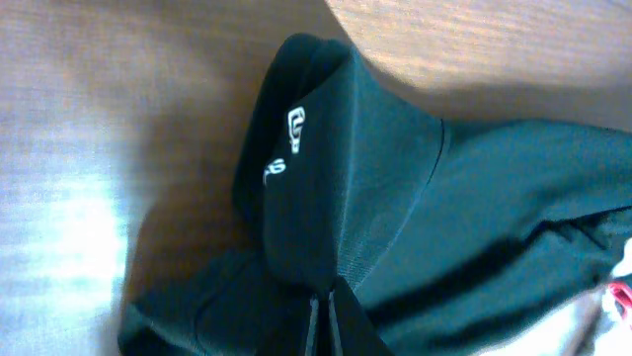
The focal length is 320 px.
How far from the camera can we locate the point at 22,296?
147 mm

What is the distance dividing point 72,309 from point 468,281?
299mm

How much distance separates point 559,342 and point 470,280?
32.8 cm

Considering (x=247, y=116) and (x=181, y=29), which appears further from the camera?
(x=247, y=116)

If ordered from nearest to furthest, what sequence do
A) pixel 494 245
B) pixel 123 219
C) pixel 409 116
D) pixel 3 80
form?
pixel 3 80 < pixel 123 219 < pixel 409 116 < pixel 494 245

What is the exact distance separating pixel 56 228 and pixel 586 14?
0.413 m

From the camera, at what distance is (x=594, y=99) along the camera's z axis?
0.326 metres

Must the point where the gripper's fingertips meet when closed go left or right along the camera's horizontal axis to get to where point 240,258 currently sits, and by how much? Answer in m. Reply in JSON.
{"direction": "left", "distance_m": 0.045}

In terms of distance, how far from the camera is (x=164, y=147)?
156mm

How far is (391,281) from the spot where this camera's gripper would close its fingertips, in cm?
17.9

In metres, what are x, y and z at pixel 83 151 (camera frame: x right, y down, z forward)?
(-0.105, -0.012, 0.141)

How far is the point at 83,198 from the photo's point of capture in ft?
0.481

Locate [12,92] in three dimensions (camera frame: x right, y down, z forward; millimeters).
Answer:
(-121, -34, 125)

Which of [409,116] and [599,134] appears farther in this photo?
[599,134]

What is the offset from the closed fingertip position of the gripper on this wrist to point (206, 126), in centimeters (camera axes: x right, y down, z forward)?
(-5.6, -6.0, 6.7)

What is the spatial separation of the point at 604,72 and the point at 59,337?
19.09 inches

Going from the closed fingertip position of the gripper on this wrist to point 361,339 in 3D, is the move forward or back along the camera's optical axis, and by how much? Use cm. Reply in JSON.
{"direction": "back", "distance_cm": 3.2}

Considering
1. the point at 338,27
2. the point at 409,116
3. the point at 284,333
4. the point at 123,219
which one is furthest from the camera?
the point at 409,116

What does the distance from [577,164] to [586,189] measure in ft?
0.135

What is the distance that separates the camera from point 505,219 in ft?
0.979

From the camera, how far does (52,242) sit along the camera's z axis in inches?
5.76

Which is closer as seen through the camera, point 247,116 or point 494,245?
point 247,116

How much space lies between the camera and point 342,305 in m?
0.079

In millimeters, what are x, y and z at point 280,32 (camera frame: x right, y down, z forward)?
(-20, -76, 165)

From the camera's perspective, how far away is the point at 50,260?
148 millimetres

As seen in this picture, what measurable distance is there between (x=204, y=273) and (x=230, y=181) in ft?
0.179

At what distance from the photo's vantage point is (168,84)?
14.9cm
